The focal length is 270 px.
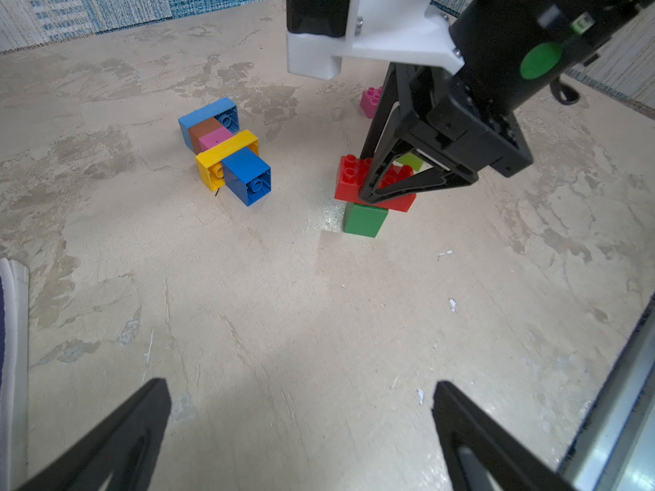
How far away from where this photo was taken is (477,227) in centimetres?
29.4

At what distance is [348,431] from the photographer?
18.6 cm

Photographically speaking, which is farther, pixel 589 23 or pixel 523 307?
pixel 523 307

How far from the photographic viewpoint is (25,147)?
0.853 ft

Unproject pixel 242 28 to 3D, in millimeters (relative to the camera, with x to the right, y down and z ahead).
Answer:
(-143, -343, 442)

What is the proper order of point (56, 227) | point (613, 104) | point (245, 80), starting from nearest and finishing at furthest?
point (56, 227) → point (245, 80) → point (613, 104)

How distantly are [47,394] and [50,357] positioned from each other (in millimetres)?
22

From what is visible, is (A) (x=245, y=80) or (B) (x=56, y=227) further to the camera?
(A) (x=245, y=80)

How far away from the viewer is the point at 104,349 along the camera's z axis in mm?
184

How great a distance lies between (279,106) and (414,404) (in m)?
0.33

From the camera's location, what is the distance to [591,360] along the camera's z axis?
0.786 feet

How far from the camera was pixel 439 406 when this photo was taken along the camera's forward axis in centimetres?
9.8

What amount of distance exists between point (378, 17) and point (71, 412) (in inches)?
11.04

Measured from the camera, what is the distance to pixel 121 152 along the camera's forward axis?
0.895ft

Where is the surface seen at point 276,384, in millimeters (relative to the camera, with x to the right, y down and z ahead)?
(-37, 90, 192)

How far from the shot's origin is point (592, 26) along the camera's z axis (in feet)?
0.41

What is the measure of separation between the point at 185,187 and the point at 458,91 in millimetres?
240

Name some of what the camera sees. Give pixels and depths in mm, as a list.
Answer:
- table (307, 305): 223 mm
- green brick (364, 219): 249 mm
- red brick (348, 174): 227 mm
